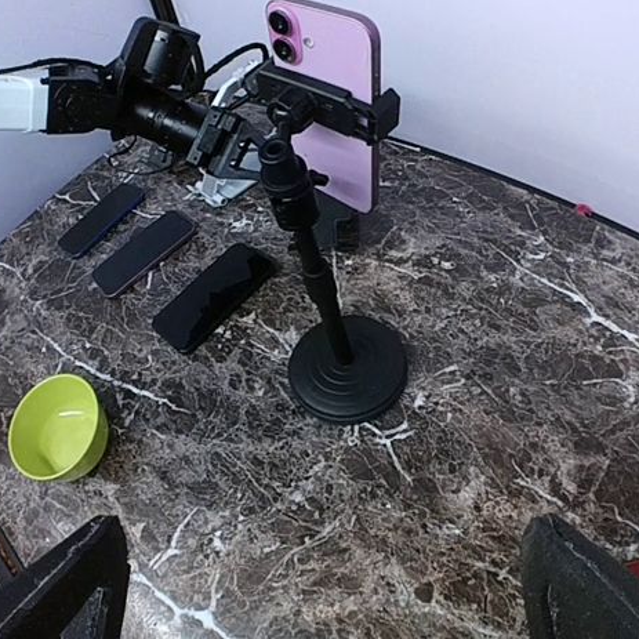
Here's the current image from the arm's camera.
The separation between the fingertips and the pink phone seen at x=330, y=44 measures 22.4 cm.
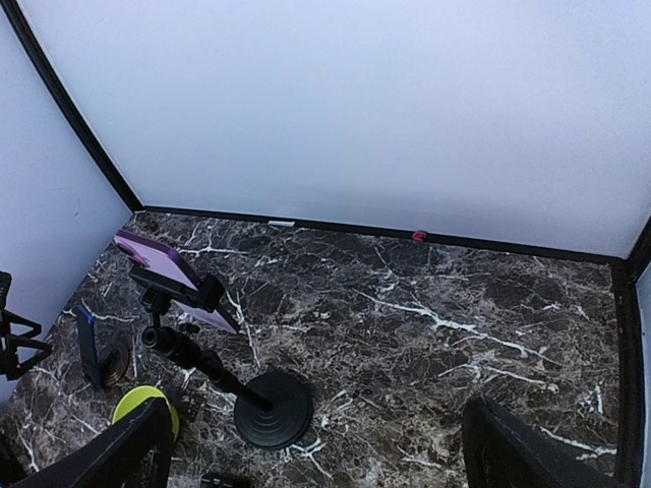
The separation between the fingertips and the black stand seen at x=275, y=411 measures 37.1 cm.
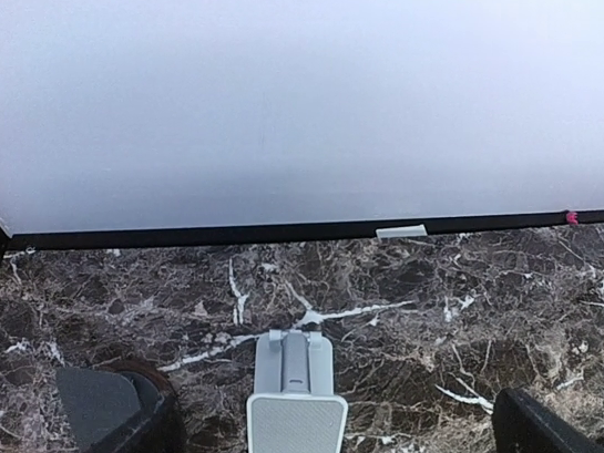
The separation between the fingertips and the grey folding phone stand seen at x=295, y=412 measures 15.2 cm.
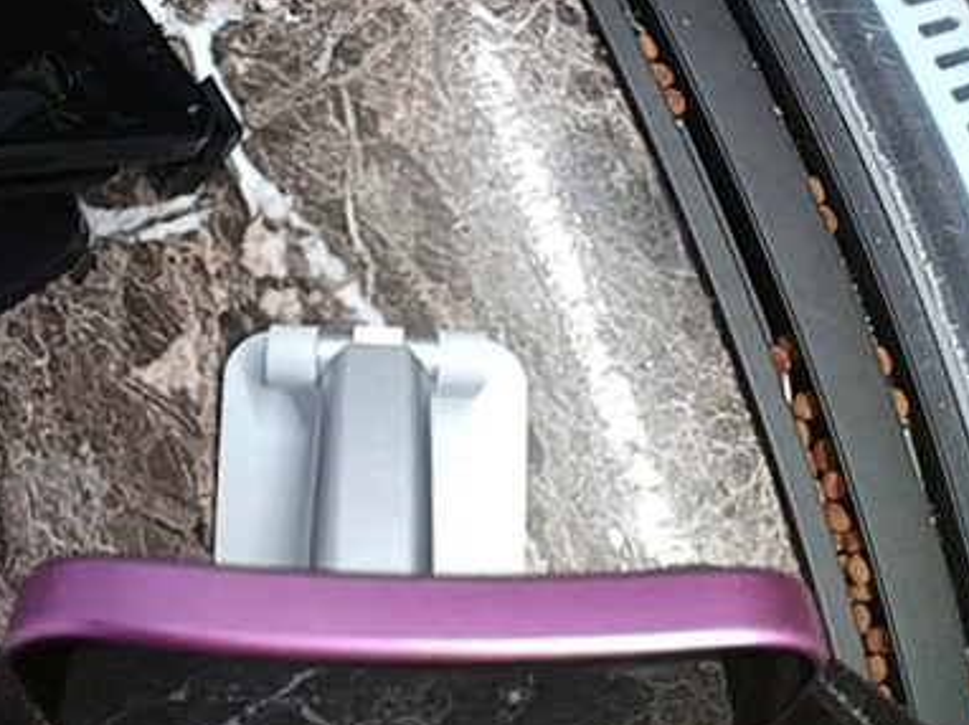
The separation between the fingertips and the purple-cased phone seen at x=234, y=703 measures 3.5 cm.
